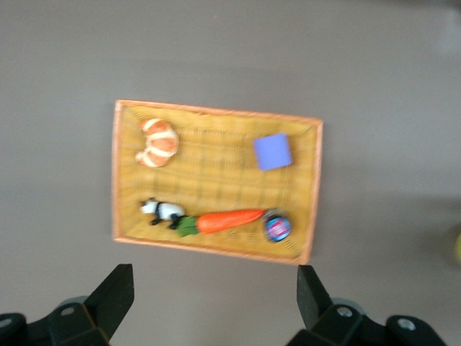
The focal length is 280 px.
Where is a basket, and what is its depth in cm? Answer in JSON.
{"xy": [213, 174], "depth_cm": 59.9}
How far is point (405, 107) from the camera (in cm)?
56.8
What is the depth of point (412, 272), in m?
0.60
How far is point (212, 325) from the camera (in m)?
0.64
